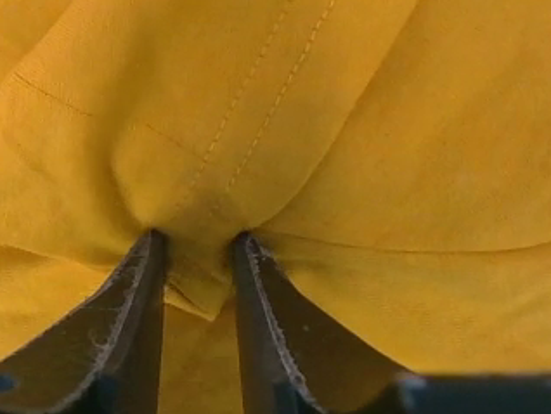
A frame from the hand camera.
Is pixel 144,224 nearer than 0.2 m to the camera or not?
yes

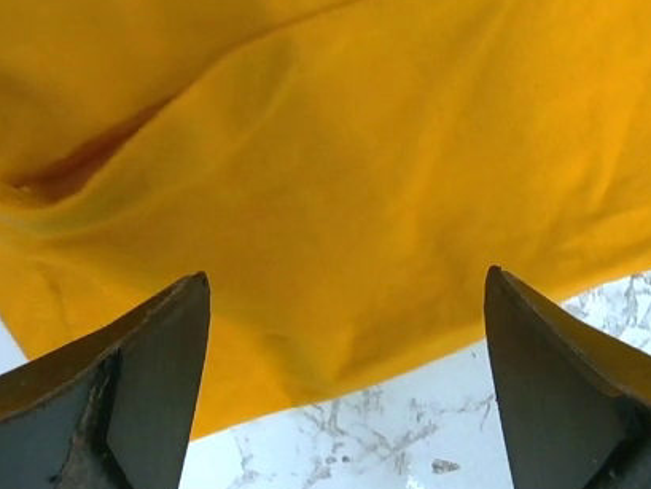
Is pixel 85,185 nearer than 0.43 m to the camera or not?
yes

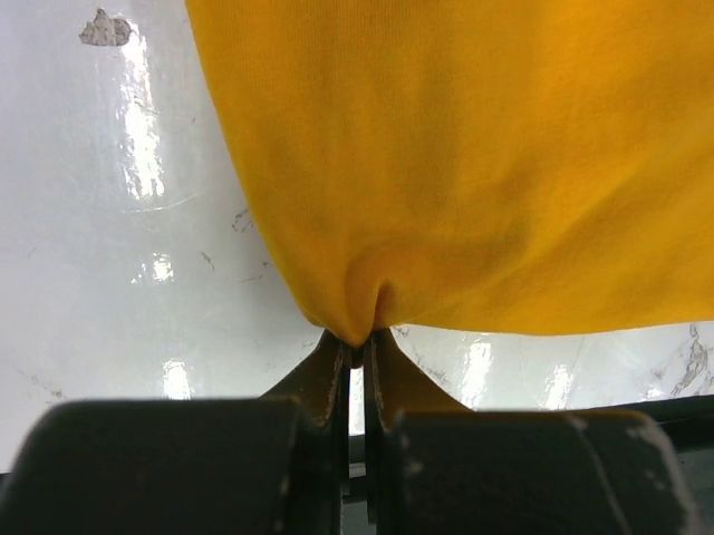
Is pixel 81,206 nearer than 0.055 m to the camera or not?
no

